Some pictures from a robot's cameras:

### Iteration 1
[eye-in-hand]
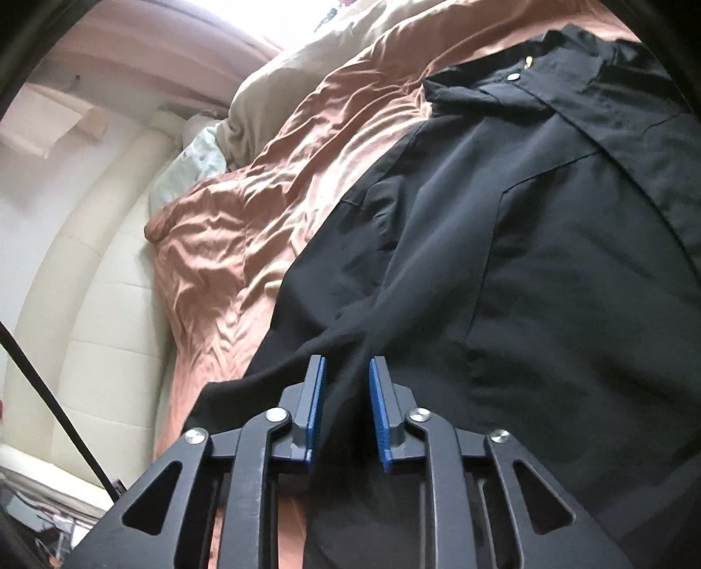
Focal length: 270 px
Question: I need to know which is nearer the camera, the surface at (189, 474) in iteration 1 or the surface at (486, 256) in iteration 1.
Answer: the surface at (189, 474) in iteration 1

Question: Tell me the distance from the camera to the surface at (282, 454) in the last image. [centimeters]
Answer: 6.8 cm


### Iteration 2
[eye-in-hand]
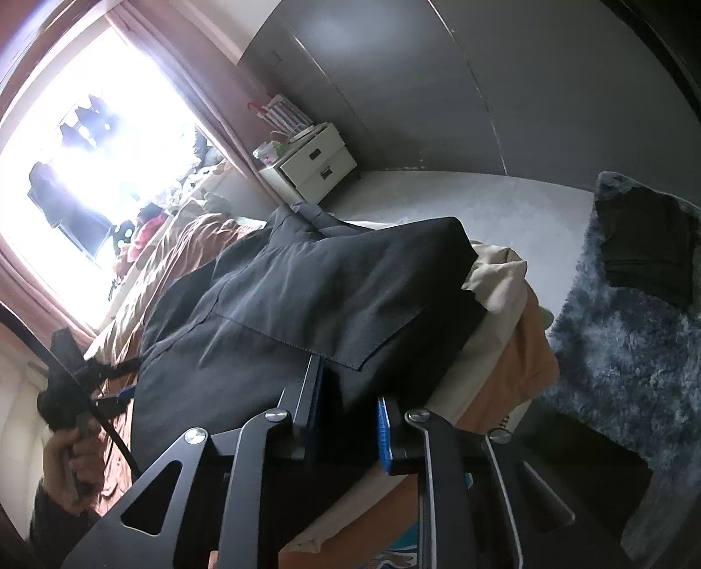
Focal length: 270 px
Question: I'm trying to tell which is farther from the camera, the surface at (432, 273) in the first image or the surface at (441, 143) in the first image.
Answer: the surface at (441, 143) in the first image

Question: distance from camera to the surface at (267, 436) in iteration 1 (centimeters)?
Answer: 7.1 cm

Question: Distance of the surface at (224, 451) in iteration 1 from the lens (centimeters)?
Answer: 6.6 cm

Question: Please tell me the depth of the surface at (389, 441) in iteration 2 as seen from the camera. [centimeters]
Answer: 7.8 cm

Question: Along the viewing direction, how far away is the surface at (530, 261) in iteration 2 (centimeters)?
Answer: 74.2 cm

